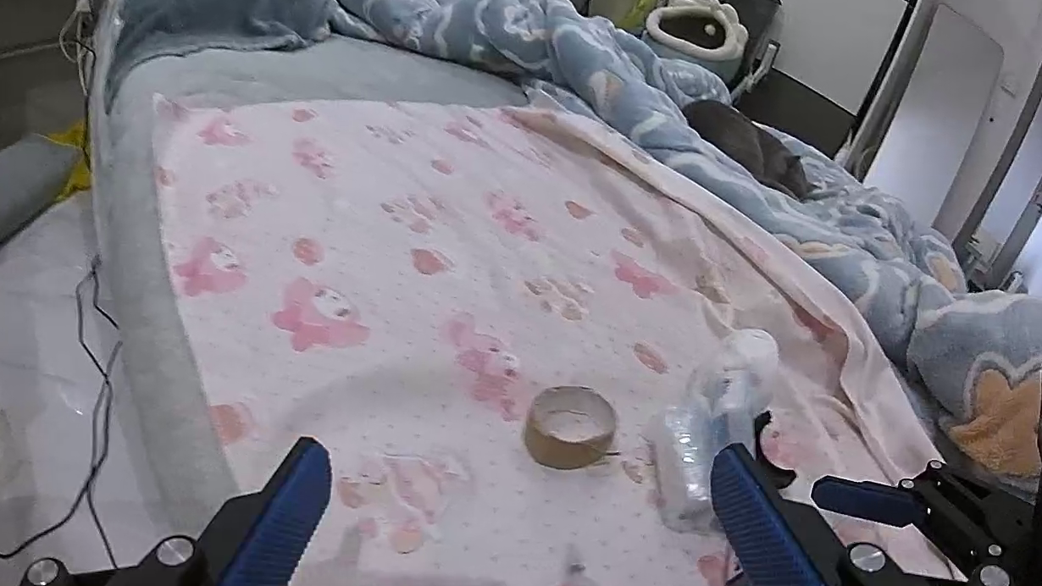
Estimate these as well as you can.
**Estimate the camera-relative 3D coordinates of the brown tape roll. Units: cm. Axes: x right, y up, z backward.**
(2.8, -6.2, -26.1)

